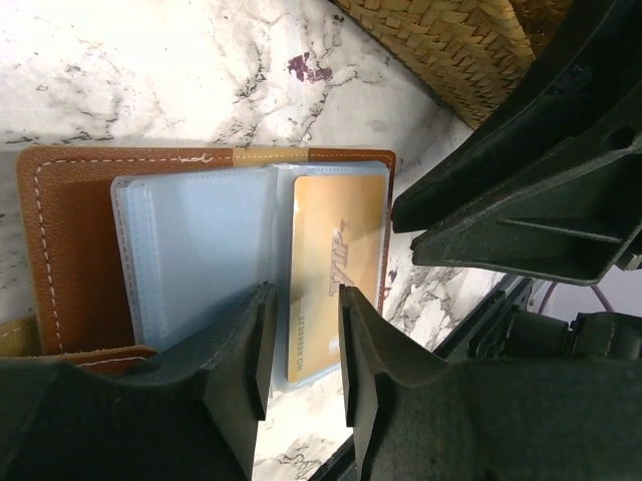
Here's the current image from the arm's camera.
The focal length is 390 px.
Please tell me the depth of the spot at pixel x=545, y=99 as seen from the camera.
Roughly 0.159 meters from the viewpoint.
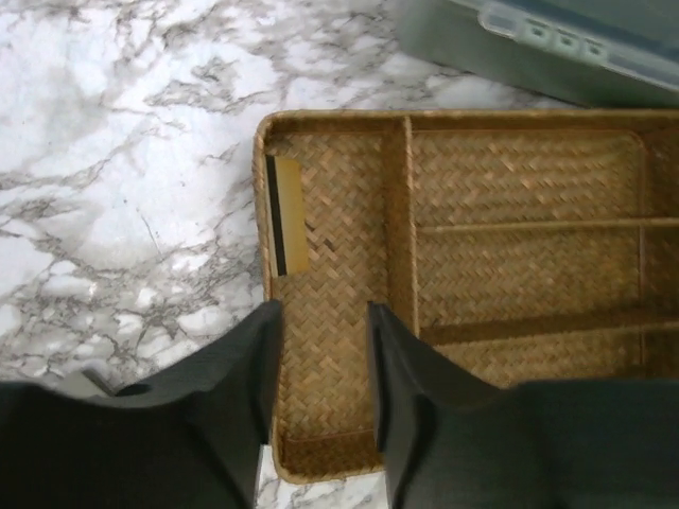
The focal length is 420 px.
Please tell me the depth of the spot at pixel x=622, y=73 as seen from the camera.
Roughly 0.255 meters from the viewpoint.
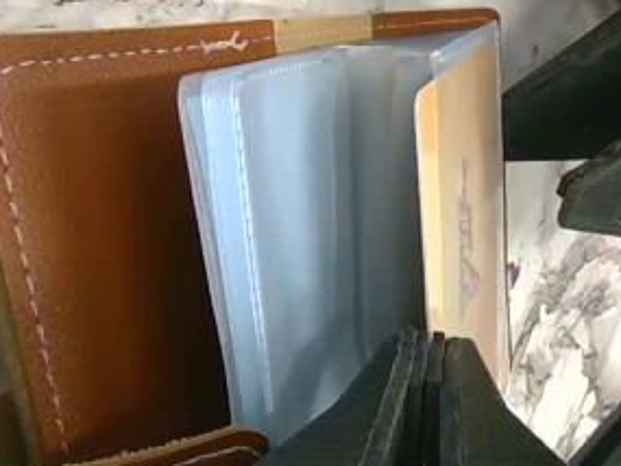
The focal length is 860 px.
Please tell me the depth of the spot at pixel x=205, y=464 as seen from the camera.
Roughly 0.103 meters from the viewpoint.
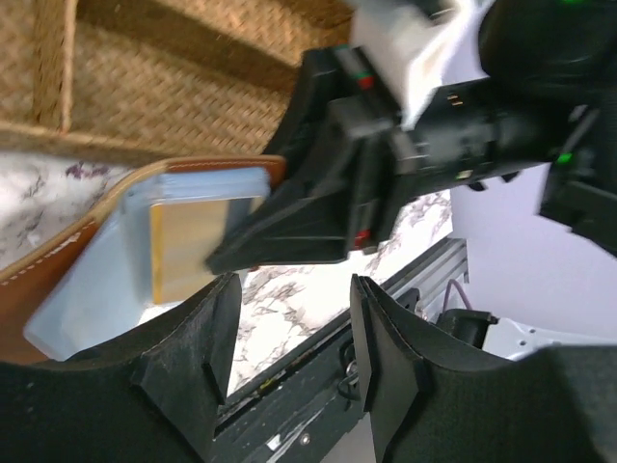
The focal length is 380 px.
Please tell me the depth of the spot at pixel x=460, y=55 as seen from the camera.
Roughly 0.624 meters from the viewpoint.
